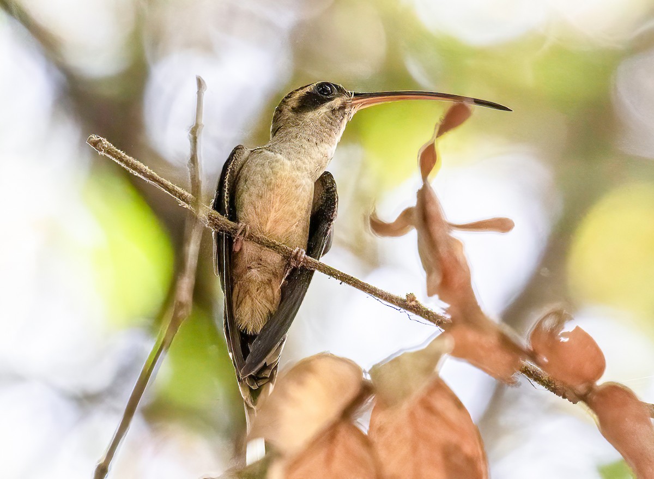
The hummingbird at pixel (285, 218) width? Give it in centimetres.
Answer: Roughly 3.1 cm
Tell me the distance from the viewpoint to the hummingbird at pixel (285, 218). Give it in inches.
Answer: Roughly 7.2 in
